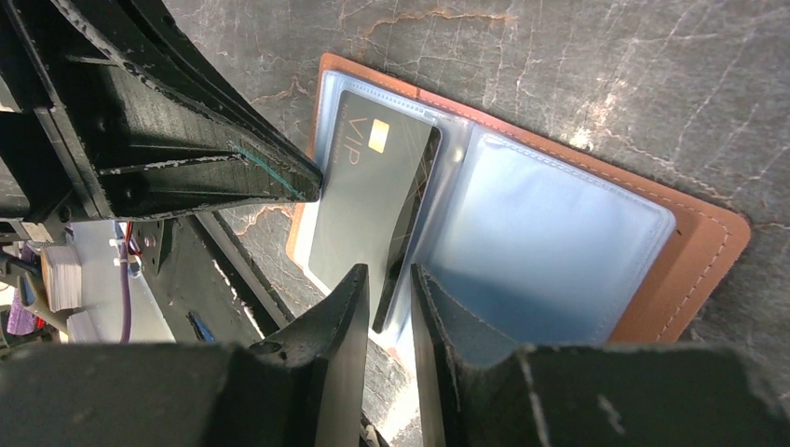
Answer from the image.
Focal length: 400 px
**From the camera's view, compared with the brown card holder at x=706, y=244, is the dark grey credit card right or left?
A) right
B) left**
B

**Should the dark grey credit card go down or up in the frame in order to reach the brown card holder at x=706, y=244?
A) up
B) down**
B

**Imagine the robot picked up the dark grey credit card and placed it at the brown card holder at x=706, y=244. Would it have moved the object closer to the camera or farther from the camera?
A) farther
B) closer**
B

